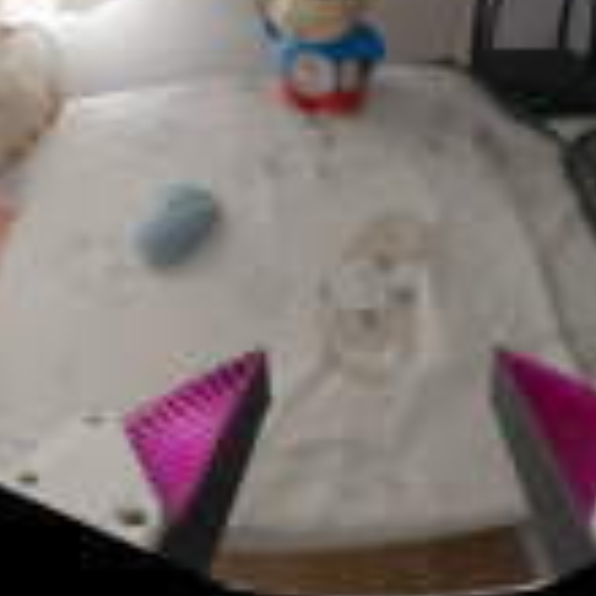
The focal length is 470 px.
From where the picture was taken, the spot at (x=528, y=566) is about 100.8 cm away.
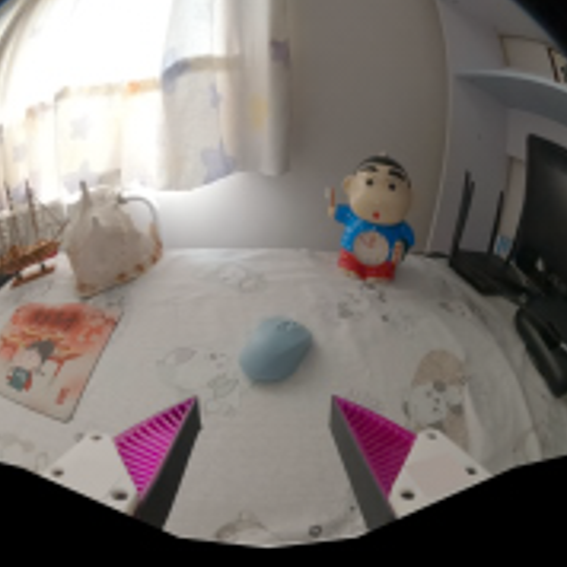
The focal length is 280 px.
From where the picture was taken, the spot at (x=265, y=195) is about 75.3 cm away.
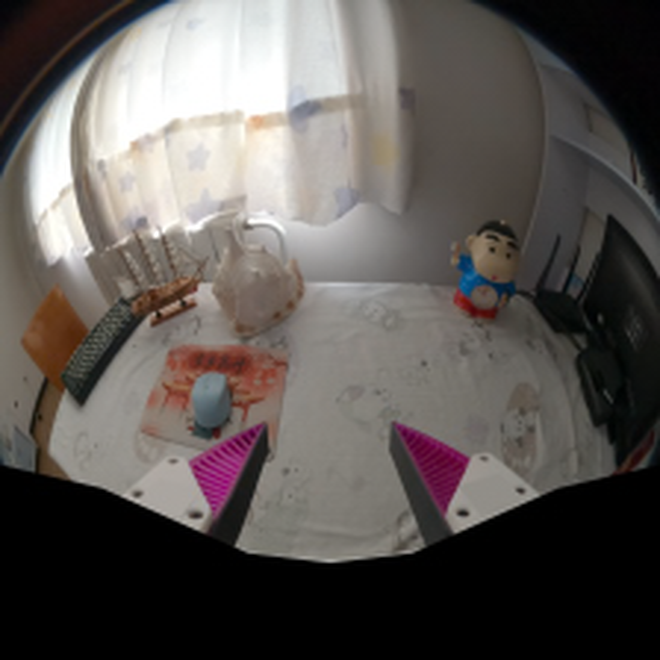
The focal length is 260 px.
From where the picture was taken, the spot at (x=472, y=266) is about 48.1 cm away.
